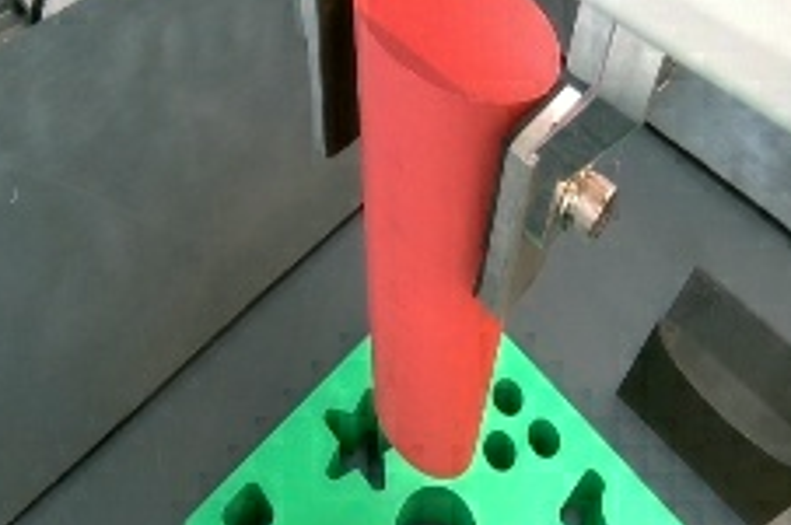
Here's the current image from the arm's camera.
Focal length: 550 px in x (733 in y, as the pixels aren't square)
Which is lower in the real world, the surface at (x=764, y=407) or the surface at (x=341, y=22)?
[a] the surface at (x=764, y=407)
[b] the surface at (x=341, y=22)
a
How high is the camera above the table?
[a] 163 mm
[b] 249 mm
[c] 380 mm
c
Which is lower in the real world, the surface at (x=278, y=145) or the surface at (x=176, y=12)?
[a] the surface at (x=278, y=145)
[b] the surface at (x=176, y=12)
a
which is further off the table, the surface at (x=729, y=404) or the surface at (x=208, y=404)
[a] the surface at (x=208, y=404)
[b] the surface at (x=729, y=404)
b
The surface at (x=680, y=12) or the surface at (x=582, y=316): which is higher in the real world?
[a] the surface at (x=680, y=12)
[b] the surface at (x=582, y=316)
a
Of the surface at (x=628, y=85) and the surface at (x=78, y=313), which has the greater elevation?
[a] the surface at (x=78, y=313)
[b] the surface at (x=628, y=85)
b
